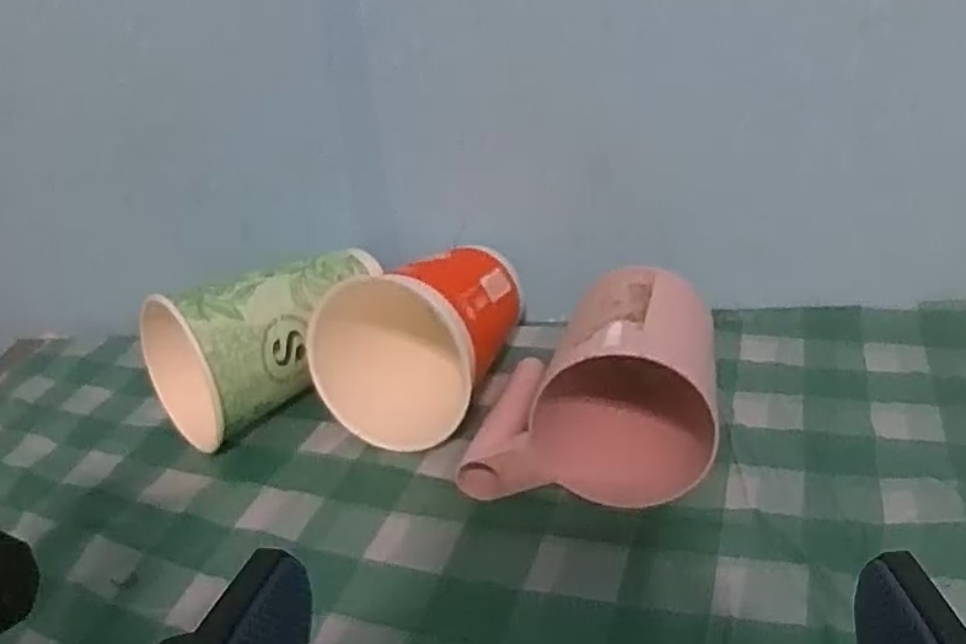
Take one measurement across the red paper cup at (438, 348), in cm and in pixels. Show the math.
Physical size: about 11.3 cm
Endpoints: (315, 390), (520, 321)
Apparent size = sqrt((520 - 315)^2 + (390 - 321)^2) = 216 px
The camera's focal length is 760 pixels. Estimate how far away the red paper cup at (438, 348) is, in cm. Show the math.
Distance from the camera = focal length * physical size / apparent size = 760 * 11.3 / 216 = 39.8 cm
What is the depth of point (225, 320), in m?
0.341
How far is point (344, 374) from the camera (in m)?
0.368
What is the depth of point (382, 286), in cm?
34.9
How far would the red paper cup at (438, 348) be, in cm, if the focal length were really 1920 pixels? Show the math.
Distance from the camera = focal length * physical size / apparent size = 1920 * 11.3 / 216 = 100.4 cm
